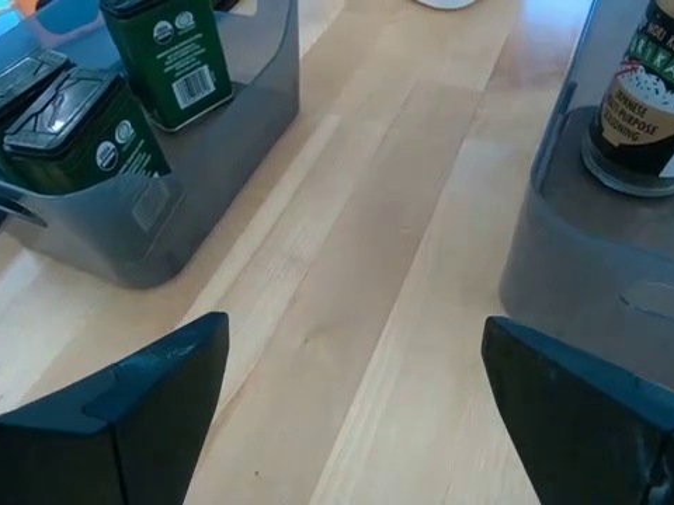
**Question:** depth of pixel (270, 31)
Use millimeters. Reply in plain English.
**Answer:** Pixel (270, 31) is at a depth of 291 mm.

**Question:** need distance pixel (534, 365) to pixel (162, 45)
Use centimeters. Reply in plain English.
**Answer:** The distance from pixel (534, 365) to pixel (162, 45) is 26.2 cm.

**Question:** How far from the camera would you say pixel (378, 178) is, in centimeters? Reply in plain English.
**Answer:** Along the camera's viewing axis, pixel (378, 178) is 27.3 cm out.

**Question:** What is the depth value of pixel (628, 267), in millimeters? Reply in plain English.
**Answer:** Pixel (628, 267) is at a depth of 149 mm.

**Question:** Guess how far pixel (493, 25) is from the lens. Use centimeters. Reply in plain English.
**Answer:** The z-distance from the camera to pixel (493, 25) is 36.6 cm.

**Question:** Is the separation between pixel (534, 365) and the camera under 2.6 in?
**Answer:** no

